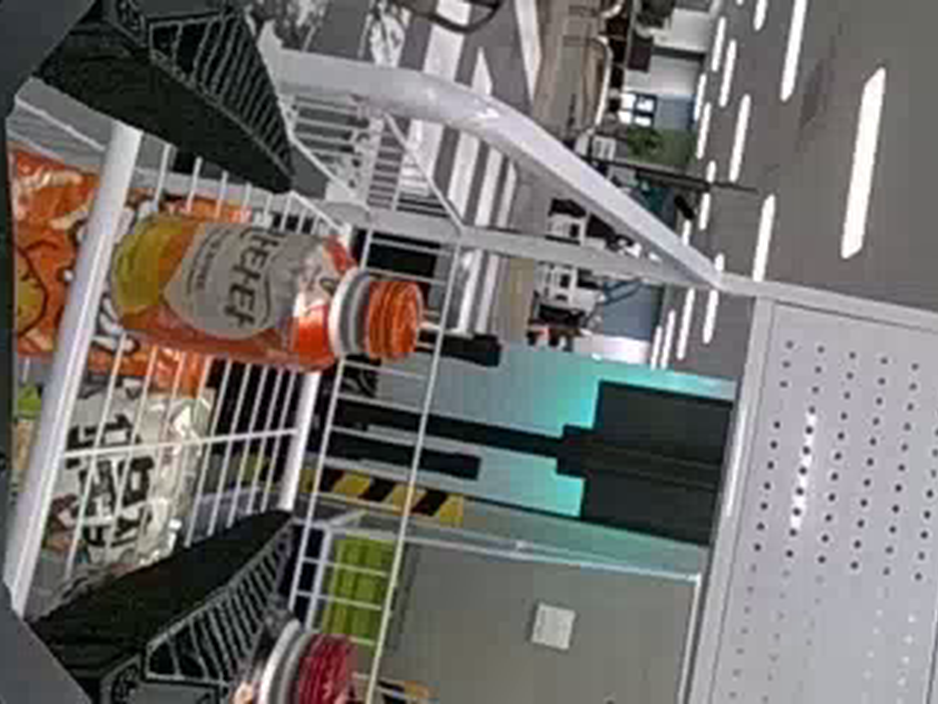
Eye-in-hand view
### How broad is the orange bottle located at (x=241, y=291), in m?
0.058

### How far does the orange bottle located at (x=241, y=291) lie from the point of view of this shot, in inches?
10.5

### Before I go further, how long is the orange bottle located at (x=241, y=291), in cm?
13.6

